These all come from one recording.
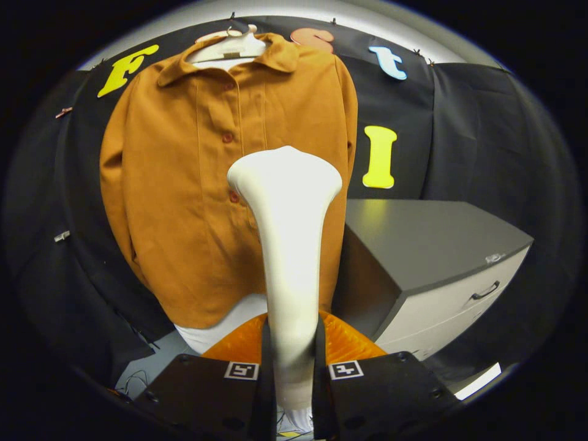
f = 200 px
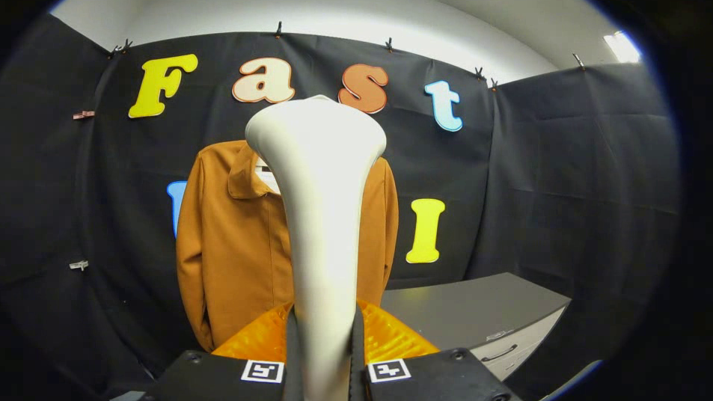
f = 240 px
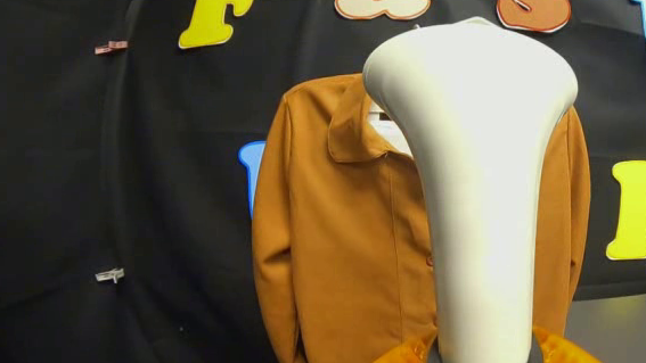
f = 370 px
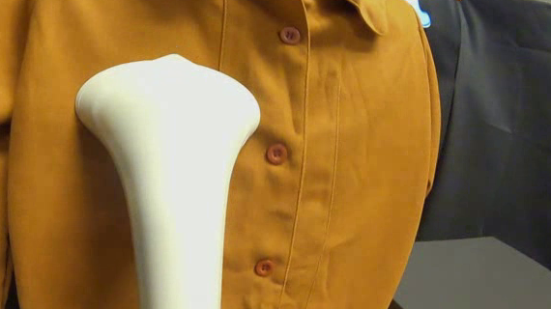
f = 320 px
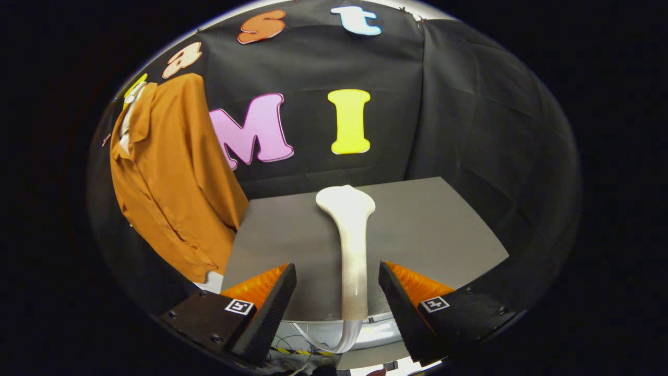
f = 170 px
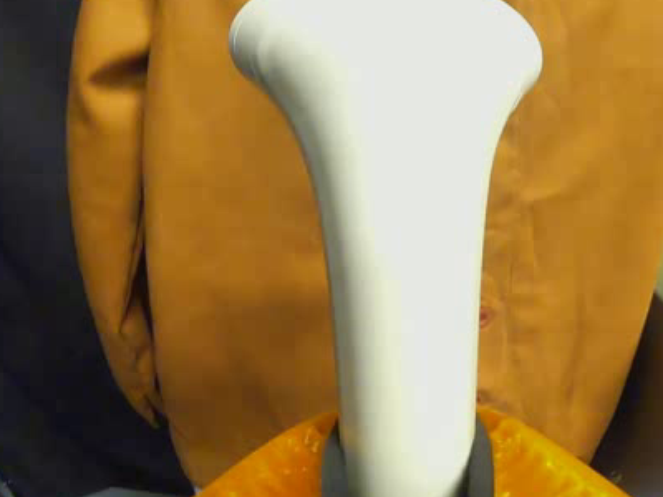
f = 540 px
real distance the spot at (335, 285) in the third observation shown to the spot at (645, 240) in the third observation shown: 33.5 inches
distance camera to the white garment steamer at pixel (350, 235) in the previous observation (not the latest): 9.4 inches
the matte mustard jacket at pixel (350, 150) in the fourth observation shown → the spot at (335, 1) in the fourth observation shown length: 5.4 inches
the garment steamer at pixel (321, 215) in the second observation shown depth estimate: 4.3 inches
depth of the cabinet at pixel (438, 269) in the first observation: 6.9 inches
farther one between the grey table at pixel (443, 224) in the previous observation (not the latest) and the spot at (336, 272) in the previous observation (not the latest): the grey table at pixel (443, 224) in the previous observation (not the latest)
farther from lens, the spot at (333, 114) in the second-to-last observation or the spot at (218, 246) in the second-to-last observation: the spot at (333, 114) in the second-to-last observation
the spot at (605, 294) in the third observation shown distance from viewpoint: 29.1 inches
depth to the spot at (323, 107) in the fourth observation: 9.1 inches
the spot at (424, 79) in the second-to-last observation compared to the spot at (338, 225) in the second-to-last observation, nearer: the spot at (338, 225) in the second-to-last observation
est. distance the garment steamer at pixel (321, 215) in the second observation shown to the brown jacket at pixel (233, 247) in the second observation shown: 13.7 inches
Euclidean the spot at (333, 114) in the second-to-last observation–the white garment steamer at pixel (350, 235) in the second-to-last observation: 21.7 inches
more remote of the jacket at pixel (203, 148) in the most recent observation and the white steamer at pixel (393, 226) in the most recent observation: the jacket
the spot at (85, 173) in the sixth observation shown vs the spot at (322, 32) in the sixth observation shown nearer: the spot at (322, 32) in the sixth observation shown
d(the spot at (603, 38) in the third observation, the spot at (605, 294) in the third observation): 31.6 inches
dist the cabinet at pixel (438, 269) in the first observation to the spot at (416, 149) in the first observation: 33.8 inches
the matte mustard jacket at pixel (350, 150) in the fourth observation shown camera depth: 9.7 inches
